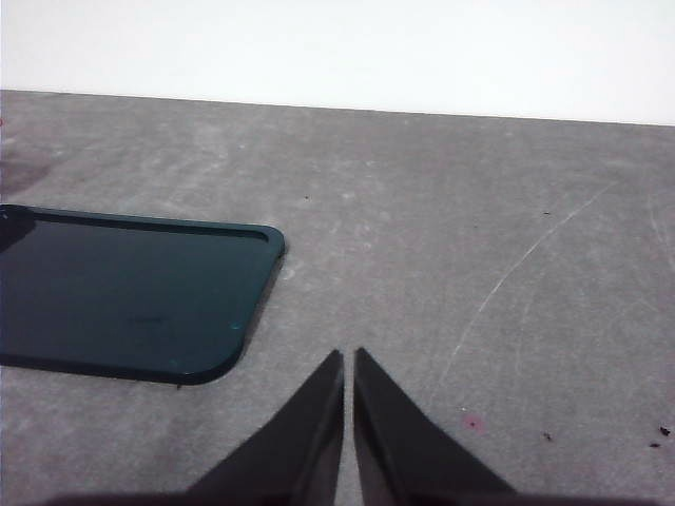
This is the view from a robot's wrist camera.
Say how far the point at (x=489, y=491) is from the point at (x=42, y=198).
a. 31.8 cm b. 48.7 cm c. 20.7 cm d. 74.6 cm
b
Tell me whether the point at (x=176, y=274) is closer to the camera than the point at (x=489, y=491).
a. Yes b. No
b
What's the distance to the point at (x=361, y=195) from the camera position?
a. 66.4 cm b. 46.2 cm
b
The point at (x=592, y=462): more than 50 cm from the lens or not?
a. No b. Yes
a
Camera-wise, the point at (x=154, y=276) or the point at (x=42, y=198), which is closer?
a. the point at (x=42, y=198) b. the point at (x=154, y=276)
b
